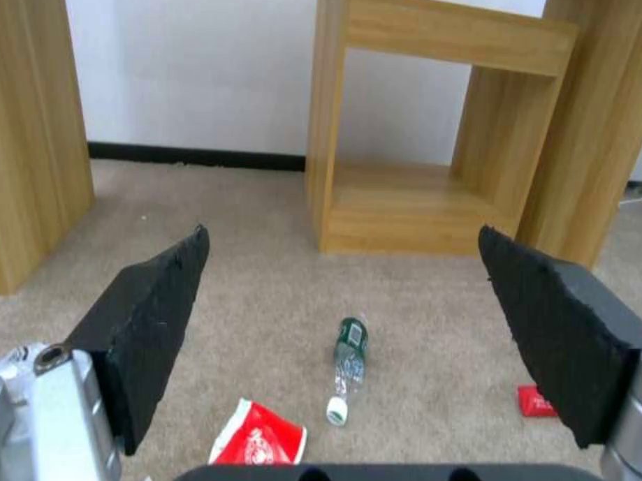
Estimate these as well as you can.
Measured from the camera, point [493, 333] is 0.725 metres away.
Looking through the camera, point [571, 28] is about 0.781 metres away.
The distance of point [524, 426] from point [493, 333] is about 0.188 metres.
Of point [453, 95] and point [59, 58], the more distant from the viewpoint is point [453, 95].
The distance between the lens and point [524, 426] is 0.559 metres.
From the viewpoint of this photo, point [432, 126] is 1.306 metres away.
